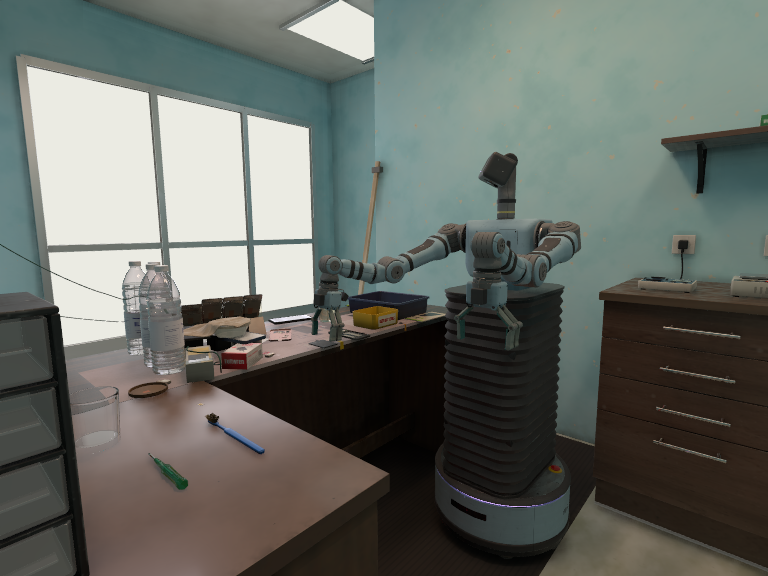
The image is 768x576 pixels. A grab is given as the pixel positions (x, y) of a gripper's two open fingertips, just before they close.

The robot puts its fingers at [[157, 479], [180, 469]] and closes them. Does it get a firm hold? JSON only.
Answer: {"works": true}

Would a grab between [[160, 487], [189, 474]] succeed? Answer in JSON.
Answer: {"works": true}

